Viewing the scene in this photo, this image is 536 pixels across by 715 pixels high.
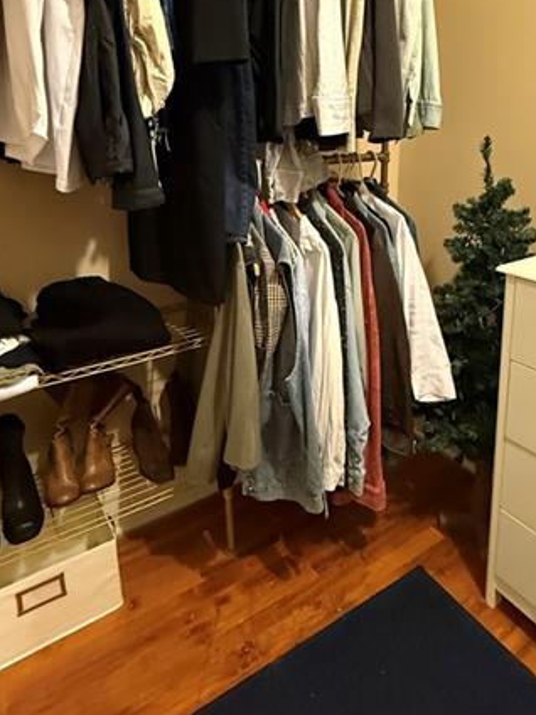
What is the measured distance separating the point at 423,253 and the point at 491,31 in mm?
830

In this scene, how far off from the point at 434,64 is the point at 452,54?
57cm

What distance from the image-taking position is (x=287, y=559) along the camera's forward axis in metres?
1.74

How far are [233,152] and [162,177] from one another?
0.17 metres

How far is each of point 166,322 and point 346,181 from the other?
2.11 feet

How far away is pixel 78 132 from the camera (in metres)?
0.92

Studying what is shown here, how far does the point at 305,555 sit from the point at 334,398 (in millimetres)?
611

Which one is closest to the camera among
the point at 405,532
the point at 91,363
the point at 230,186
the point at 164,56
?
the point at 164,56

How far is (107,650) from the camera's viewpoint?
5.12 feet

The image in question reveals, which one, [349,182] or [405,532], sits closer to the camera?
[349,182]

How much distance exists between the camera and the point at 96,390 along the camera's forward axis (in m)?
1.57

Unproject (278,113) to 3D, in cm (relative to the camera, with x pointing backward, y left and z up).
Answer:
(-105, -2, 52)

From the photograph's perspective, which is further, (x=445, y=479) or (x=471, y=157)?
(x=445, y=479)

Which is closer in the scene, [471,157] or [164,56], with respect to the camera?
[164,56]

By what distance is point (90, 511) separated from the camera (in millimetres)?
1667

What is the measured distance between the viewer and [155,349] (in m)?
1.33

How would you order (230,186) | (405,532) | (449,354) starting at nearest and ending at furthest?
1. (230,186)
2. (449,354)
3. (405,532)

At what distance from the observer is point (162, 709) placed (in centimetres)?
143

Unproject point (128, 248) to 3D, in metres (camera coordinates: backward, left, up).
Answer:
(-1.45, 0.37, 0.30)

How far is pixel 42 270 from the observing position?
149cm

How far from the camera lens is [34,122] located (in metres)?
0.87

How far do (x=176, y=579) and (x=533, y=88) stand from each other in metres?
1.77

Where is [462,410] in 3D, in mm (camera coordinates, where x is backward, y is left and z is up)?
(-1578, -572, -142)
